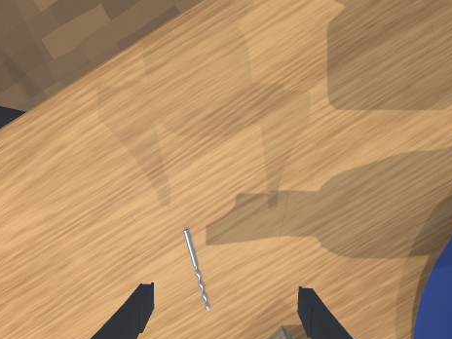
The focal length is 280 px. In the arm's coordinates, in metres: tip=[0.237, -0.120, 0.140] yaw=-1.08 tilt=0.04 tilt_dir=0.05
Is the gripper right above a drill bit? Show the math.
Drill bit: at (195, 265)
Going straight down, the gripper lands at: (225, 248)
Offset right in the image ≈ -0.019 m
Offset up in the image ≈ -0.010 m
Image right, in the arm's axes = (cos(yaw), sin(yaw)) = (cos(-1.08), sin(-1.08)) = (0.471, -0.882)
Image up, in the arm's axes = (-sin(yaw), cos(yaw)) = (0.882, 0.471)
Move = offset right · image right + offset up · image up = -0.019 · (0.471, -0.882) + (-0.010) · (0.882, 0.471) = (-0.018, 0.012) m
Target = tip + move = (0.237, -0.120) + (-0.018, 0.012) = (0.219, -0.108) m
Distance to move = √((-0.018)² + 0.012²) = 0.022 m
Lined up (within 0.02 m)? 0.022 ≥ 0.02, so no
